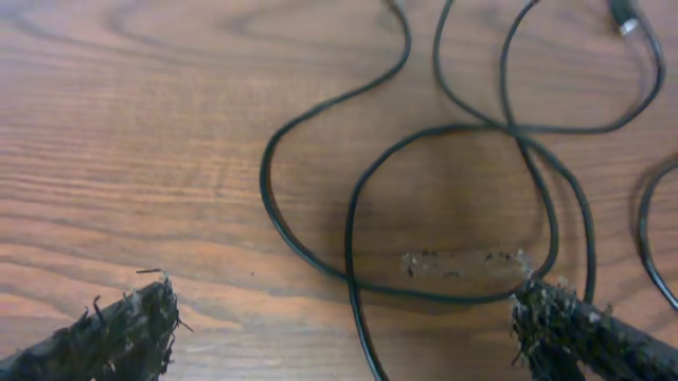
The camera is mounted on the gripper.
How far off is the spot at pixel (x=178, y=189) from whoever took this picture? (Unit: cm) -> 24.1 cm
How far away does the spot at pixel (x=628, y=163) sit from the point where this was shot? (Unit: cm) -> 25.5 cm
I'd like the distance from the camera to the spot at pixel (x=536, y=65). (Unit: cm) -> 29.1 cm
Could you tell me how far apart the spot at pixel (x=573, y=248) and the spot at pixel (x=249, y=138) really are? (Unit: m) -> 0.240 m
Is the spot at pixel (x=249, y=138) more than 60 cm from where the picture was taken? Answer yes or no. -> No
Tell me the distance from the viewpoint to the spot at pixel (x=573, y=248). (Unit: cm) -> 23.0 cm
